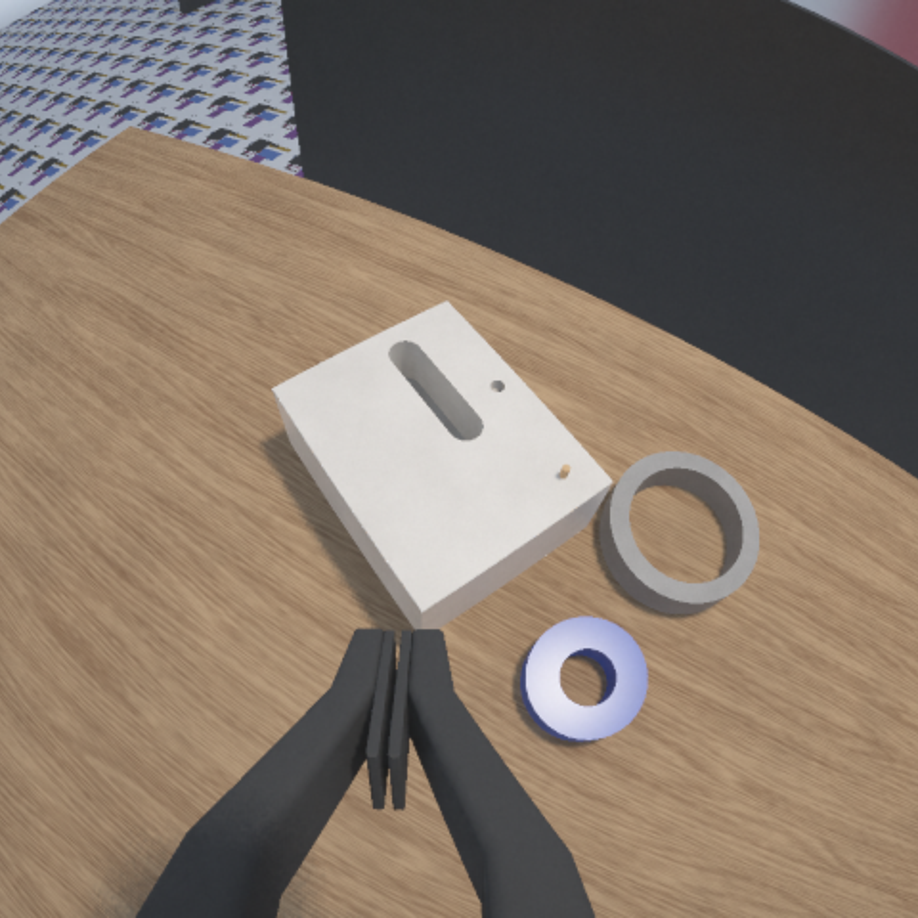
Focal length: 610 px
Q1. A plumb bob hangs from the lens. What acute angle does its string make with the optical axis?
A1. About 30 deg.

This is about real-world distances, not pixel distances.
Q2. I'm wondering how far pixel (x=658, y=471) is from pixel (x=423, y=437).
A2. About 150 mm.

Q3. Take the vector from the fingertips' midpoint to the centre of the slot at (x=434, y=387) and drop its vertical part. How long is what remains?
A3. About 178 mm.

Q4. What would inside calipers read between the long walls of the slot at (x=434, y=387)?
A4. About 20 mm.

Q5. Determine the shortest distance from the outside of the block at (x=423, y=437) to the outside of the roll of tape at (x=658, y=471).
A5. About 8 mm.

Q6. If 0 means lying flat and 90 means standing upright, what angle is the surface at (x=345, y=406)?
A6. About 0 deg.

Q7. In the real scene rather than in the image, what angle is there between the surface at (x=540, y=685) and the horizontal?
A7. About 0 deg.

